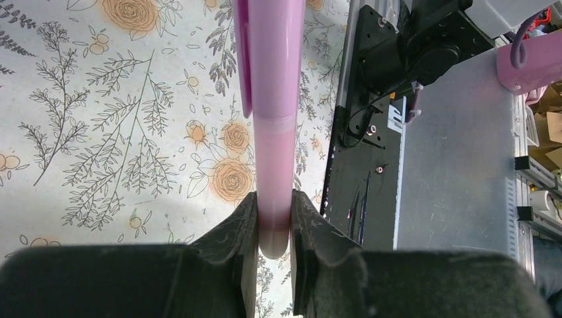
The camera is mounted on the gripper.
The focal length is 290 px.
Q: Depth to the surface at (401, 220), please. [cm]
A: It's 38.6 cm away.
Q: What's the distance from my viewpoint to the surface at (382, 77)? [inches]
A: I'd say 13.8 in.
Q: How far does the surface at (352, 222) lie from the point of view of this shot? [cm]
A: I'd estimate 33.9 cm.
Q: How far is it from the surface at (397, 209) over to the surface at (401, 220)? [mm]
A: It's about 18 mm.
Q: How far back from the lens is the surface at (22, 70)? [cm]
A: 19.7 cm or so.
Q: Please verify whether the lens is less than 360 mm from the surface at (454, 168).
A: no
